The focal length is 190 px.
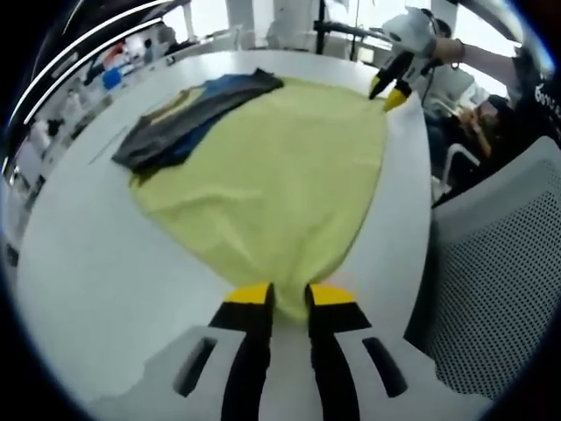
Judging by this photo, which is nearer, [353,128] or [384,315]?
[384,315]

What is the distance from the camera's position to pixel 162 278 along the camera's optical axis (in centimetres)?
12.1

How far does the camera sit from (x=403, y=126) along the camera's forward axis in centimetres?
23.7

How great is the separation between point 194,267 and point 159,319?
0.057m

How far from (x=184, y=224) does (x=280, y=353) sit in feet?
0.428

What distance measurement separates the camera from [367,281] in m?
0.122

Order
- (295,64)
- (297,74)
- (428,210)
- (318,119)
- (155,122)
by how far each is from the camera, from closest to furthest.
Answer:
(428,210) → (318,119) → (155,122) → (297,74) → (295,64)

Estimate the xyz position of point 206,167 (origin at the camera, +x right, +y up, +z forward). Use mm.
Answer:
(-87, 42, 184)

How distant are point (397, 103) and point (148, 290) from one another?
0.409 m

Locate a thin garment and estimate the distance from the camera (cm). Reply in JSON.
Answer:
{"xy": [267, 184], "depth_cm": 17.0}

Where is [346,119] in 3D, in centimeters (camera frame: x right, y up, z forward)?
(8.3, 12.2, 23.3)

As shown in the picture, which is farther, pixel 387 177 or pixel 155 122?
pixel 155 122

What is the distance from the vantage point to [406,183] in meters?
0.173

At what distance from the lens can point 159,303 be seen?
0.359ft

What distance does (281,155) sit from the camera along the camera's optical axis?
0.626 ft

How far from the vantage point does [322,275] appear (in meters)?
0.126

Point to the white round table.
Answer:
(88,264)

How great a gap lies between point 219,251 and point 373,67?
681 millimetres

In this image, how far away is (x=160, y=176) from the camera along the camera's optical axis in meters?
0.178
